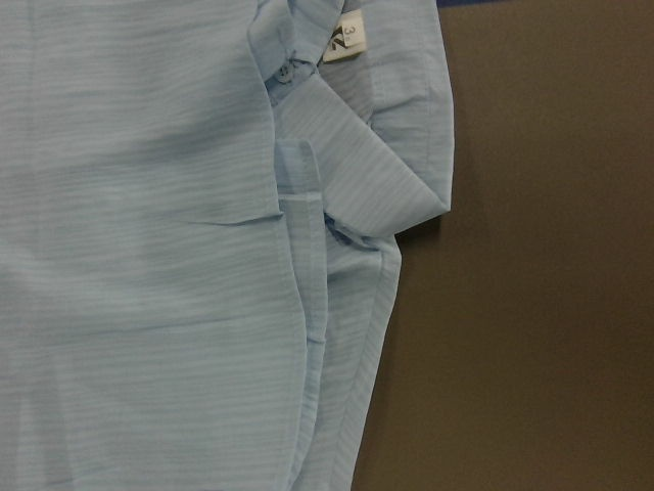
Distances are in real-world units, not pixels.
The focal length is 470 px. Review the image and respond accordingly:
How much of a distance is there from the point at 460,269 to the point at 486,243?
1.9 centimetres

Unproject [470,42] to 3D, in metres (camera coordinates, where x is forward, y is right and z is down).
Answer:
(0.257, 0.077, -0.109)

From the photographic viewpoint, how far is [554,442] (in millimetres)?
243

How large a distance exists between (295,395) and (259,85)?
17.4 centimetres

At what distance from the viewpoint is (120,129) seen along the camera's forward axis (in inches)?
10.94

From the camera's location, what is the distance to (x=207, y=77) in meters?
0.272

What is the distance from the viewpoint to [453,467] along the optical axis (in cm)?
24.9

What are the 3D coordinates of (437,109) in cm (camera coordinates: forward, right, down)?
(25.3, 5.9, -7.2)

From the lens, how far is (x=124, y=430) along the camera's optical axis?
0.897 feet

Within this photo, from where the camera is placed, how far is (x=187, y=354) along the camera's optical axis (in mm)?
269

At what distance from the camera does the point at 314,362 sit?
259 mm

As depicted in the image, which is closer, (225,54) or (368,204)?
(368,204)

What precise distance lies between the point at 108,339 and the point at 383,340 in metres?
0.160

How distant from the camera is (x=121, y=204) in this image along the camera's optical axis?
27.7 centimetres

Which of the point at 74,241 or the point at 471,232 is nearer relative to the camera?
the point at 471,232

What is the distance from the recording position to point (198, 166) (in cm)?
27.2

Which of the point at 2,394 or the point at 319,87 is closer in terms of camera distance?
the point at 319,87

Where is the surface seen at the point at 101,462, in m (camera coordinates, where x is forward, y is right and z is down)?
(0.274, -0.132, 0.127)

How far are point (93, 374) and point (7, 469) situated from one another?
80 mm

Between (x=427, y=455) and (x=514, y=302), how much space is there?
0.306 feet

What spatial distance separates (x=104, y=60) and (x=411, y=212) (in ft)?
0.662
